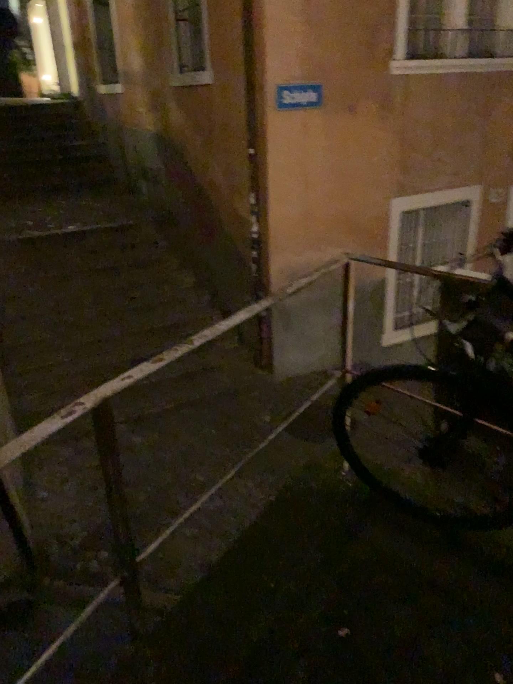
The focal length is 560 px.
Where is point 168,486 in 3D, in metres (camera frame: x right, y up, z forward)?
(-0.69, -1.21, 4.49)

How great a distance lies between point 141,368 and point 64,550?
10.5 ft

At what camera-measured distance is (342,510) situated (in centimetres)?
209

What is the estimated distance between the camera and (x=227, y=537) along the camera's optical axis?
12.5ft

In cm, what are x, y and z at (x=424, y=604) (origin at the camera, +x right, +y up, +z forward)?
(50, -80, 168)

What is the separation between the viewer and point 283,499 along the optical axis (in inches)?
83.4

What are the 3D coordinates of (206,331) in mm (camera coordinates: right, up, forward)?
(-118, 8, 1346)

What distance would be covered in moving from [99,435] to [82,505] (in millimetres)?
3542

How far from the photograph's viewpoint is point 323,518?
2.05 m

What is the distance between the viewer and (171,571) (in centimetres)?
353

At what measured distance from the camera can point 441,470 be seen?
1.96 metres

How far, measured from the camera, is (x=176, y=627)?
1.66 metres

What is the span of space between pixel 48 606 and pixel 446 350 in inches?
105

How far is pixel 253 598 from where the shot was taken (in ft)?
5.66

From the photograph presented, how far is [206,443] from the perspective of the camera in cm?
497
